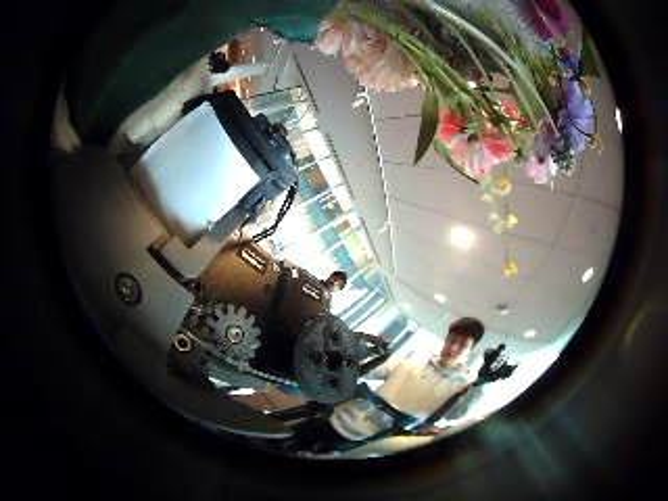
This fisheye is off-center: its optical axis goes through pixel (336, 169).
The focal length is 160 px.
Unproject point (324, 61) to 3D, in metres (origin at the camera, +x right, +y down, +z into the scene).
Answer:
(-0.192, -1.724, 2.215)

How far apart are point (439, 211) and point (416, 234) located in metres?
0.63

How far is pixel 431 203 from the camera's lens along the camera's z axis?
1.65m

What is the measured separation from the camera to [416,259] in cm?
219.0

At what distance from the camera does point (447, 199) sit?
144.3cm

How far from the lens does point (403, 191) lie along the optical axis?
6.382ft

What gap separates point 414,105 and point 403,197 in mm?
1172

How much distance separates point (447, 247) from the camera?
161.1 centimetres

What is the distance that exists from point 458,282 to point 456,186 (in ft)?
5.25

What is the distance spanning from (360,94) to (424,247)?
227.1 cm

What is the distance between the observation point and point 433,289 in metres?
2.06

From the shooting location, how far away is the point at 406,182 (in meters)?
1.87

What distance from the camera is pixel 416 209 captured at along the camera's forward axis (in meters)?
1.87

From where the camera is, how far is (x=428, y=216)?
5.675 feet

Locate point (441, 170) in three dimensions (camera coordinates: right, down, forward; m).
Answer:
(1.048, 0.006, 1.401)

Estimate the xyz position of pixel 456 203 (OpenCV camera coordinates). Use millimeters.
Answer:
(1234, 351, 1367)
